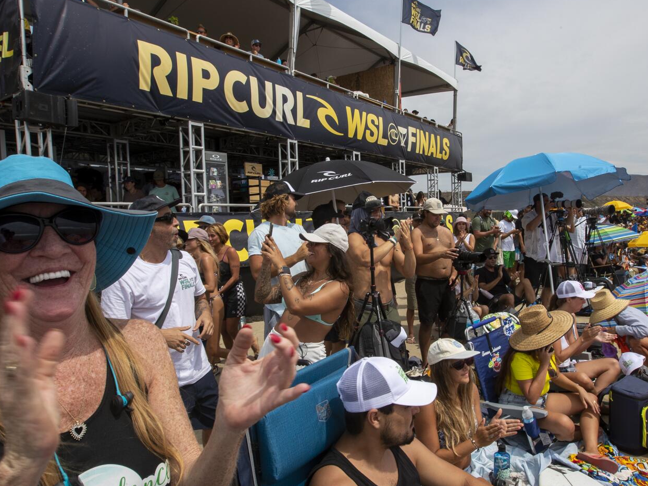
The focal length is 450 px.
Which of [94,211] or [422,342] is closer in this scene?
[94,211]

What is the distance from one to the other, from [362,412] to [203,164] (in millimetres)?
7665

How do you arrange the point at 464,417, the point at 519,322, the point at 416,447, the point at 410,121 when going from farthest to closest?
the point at 410,121
the point at 519,322
the point at 464,417
the point at 416,447

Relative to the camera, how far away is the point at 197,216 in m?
7.93

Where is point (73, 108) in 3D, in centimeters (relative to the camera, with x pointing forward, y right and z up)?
(665, -338, 185)

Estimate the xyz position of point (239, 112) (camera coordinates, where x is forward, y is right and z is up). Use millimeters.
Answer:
(9537, -1668, 2683)

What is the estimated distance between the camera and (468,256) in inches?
185

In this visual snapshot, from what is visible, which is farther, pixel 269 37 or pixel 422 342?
pixel 269 37

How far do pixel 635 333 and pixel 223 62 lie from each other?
849 cm

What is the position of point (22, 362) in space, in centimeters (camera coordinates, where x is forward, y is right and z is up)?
(74, -45, -18)

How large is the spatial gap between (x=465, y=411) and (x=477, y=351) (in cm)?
113

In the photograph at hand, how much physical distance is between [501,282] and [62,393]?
284 inches

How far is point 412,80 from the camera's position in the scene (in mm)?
19049

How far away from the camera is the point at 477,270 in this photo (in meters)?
7.40

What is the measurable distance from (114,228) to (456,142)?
62.0ft

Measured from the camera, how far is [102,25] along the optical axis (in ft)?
24.3

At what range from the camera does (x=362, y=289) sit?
149 inches

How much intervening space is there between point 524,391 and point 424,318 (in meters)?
1.92

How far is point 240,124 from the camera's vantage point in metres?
9.55

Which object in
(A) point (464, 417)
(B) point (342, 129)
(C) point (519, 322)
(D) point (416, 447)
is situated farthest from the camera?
(B) point (342, 129)

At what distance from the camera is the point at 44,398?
30.1 inches

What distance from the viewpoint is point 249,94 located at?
383 inches

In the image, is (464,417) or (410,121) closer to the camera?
(464,417)
